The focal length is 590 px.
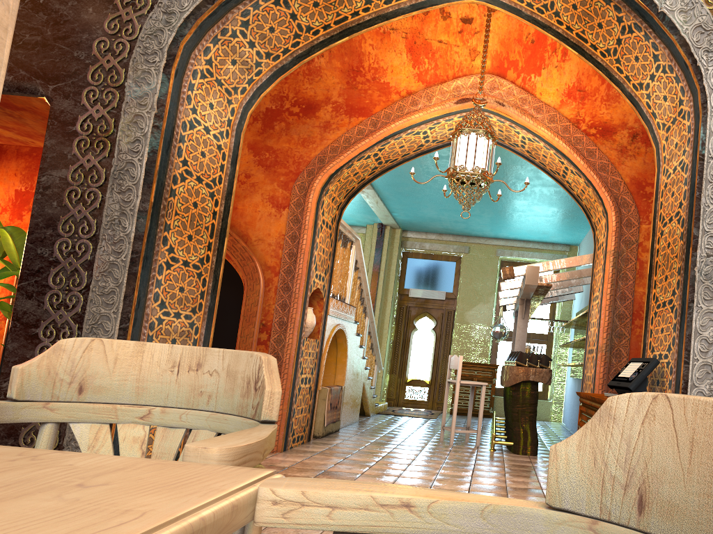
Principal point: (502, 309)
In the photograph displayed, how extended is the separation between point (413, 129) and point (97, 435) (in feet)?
21.4

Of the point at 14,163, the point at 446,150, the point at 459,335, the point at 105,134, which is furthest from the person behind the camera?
the point at 459,335

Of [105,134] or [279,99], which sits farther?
[279,99]

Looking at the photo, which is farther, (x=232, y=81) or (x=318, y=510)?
(x=232, y=81)

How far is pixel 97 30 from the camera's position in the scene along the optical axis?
13.2 feet

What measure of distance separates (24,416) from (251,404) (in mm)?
518

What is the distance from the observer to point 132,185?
3792mm

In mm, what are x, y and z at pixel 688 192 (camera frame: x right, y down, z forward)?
(1290, -803, 4081)

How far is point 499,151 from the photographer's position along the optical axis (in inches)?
353

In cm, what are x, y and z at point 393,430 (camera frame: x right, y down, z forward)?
(-175, 204, 1000)

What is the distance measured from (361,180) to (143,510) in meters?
7.86

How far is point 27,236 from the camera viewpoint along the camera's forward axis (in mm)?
3874

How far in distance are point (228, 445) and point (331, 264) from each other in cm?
731

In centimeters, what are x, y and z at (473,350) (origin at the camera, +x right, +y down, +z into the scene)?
(-62, 101, 1476)

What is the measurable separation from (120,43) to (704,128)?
13.1ft

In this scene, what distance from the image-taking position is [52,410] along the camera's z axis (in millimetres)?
1449

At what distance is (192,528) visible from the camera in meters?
0.62

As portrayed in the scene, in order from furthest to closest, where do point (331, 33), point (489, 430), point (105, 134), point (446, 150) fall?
1. point (489, 430)
2. point (446, 150)
3. point (331, 33)
4. point (105, 134)

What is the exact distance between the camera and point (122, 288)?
3.75m

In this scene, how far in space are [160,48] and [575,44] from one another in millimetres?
3155

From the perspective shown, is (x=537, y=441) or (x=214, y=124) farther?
(x=537, y=441)

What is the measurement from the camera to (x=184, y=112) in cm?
418

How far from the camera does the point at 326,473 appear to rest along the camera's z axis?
5.87 metres
